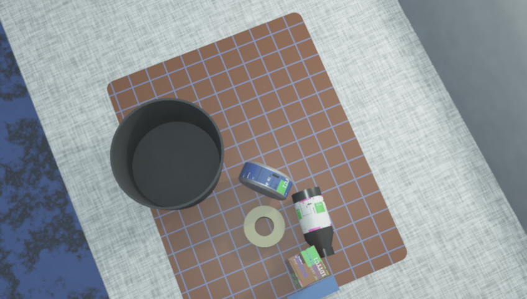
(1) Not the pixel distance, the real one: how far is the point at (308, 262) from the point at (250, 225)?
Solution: 16.3 centimeters
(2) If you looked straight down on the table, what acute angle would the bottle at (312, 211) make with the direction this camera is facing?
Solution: 17°
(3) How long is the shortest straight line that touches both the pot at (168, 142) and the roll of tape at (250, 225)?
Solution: 6.9 centimeters
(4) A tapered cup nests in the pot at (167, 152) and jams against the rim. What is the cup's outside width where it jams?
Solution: 16.7 centimeters
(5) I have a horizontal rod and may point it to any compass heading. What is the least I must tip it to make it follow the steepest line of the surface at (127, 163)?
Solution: 84°
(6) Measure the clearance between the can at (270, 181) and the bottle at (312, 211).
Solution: 0.7 centimeters
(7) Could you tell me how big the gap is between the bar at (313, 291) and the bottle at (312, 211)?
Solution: 3.2 centimeters
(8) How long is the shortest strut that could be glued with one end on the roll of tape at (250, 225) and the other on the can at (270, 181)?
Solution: 1.5 centimeters
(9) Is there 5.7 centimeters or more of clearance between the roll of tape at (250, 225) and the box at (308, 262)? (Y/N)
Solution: N
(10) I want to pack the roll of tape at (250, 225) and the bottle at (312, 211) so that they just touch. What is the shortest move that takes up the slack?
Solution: 2.3 centimeters
